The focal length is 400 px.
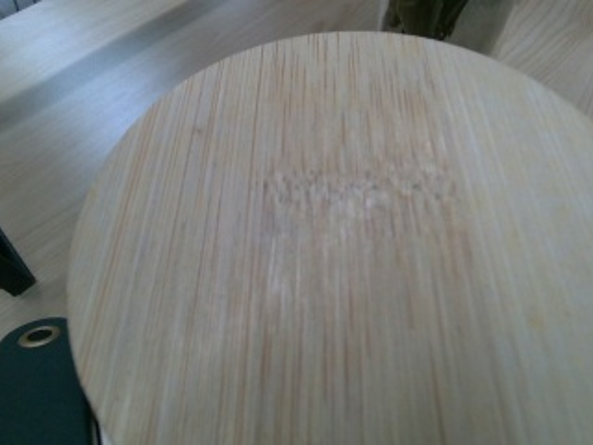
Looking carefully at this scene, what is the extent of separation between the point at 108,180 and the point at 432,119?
0.193ft

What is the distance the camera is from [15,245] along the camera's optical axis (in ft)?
0.88

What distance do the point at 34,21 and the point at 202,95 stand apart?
40.2 cm

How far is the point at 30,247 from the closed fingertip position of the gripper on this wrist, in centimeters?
24.5

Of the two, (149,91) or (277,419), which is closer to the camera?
(277,419)

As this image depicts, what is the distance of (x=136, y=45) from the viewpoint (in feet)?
1.10

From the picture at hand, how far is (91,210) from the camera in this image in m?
0.07

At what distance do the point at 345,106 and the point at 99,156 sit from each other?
0.28 m

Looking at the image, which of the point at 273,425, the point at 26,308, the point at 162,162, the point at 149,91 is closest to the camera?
the point at 273,425

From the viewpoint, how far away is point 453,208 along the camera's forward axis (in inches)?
2.52

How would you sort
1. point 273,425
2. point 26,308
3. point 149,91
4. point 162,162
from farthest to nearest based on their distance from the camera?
point 149,91
point 26,308
point 162,162
point 273,425

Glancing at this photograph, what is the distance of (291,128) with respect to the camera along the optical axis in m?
0.07

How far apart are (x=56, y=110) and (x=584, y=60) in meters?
0.44

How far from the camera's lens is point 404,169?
6.8 cm

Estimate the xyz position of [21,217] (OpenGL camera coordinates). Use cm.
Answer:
(-19.7, 0.3, -28.1)

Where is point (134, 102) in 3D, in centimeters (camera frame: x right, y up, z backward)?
(-12.4, 9.2, -30.4)

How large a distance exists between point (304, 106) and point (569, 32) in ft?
1.37

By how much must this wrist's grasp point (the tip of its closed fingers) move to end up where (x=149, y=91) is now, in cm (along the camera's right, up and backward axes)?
(-12.1, 10.7, -19.1)

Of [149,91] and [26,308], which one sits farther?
[149,91]

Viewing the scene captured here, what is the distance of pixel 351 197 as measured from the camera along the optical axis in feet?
0.21

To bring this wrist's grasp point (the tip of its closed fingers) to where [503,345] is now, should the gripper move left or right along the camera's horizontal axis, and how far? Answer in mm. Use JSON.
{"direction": "right", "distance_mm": 20}

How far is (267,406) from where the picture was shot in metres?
0.05

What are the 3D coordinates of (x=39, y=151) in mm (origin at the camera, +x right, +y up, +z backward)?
(-204, 57, -311)

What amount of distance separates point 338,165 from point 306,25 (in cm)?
31.9

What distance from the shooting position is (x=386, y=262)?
0.06 meters

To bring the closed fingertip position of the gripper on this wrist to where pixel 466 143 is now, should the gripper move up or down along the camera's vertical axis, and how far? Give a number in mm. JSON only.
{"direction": "up", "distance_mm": 20}

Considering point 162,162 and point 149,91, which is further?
point 149,91
